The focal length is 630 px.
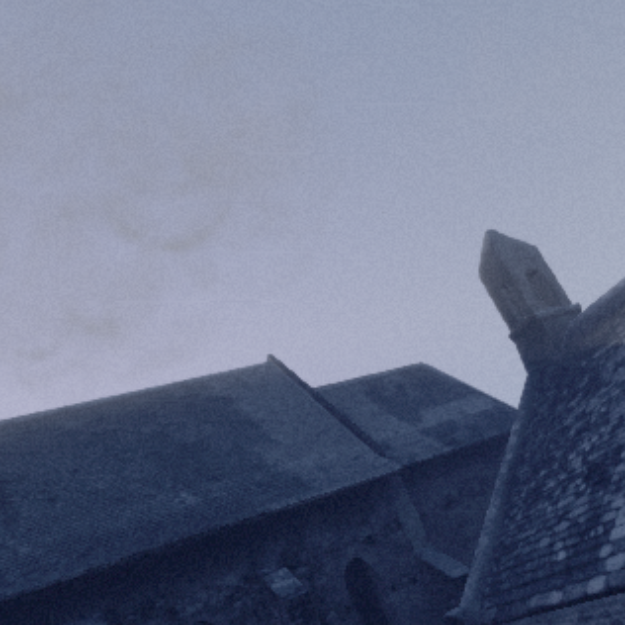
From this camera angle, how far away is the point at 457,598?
15012 mm

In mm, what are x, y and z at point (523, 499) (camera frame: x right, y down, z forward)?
(5230, 4707, 15285)

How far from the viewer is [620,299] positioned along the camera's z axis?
660 inches

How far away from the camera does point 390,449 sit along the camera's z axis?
18946 mm

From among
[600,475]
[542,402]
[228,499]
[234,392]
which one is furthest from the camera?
[234,392]

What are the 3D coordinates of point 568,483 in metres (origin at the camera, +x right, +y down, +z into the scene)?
(5.73, 3.89, 13.82)

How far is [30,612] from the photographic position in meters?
12.8

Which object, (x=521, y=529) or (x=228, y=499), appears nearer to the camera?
(x=521, y=529)

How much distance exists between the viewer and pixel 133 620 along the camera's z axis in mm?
13334

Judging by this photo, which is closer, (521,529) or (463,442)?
(521,529)

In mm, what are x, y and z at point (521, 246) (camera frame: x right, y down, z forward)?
(6587, -1935, 20496)

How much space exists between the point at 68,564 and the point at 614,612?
36.7ft

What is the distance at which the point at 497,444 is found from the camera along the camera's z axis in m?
20.0

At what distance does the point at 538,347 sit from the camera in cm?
1880

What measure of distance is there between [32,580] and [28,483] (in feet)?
12.9

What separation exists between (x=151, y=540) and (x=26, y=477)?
4.59 m

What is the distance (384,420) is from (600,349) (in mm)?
7304

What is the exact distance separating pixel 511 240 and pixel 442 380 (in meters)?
6.05

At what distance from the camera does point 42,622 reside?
12.7 m

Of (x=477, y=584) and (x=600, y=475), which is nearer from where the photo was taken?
(x=600, y=475)

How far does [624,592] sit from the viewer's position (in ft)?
34.3

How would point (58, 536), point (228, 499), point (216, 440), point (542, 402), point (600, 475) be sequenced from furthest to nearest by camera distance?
point (216, 440) > point (542, 402) > point (228, 499) > point (58, 536) > point (600, 475)

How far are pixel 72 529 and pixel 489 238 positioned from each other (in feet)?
49.3
